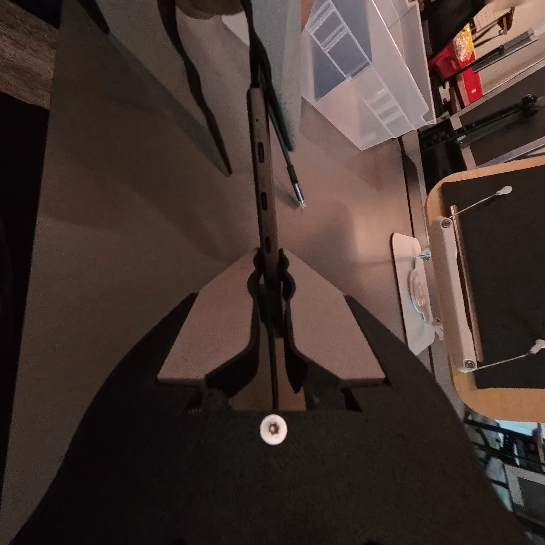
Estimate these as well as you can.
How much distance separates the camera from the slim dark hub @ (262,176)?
11.0 centimetres
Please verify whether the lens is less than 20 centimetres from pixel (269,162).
Yep
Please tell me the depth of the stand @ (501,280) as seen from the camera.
30.7 centimetres
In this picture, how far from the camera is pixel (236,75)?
21.8 centimetres
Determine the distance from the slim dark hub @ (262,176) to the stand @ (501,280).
37.4 centimetres
